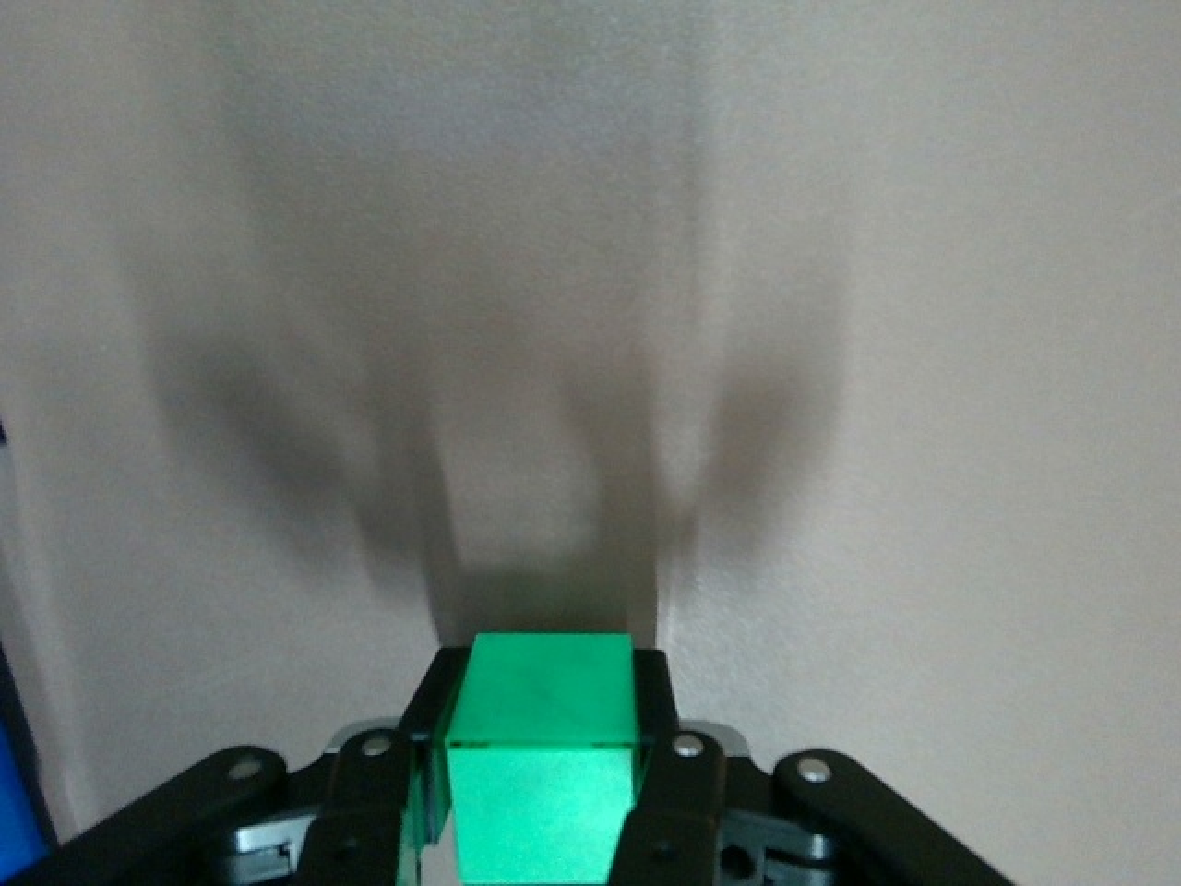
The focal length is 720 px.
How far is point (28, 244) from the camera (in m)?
0.137
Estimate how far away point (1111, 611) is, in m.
0.153
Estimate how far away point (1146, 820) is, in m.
0.172
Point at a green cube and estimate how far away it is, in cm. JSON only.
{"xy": [543, 737], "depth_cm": 12.1}
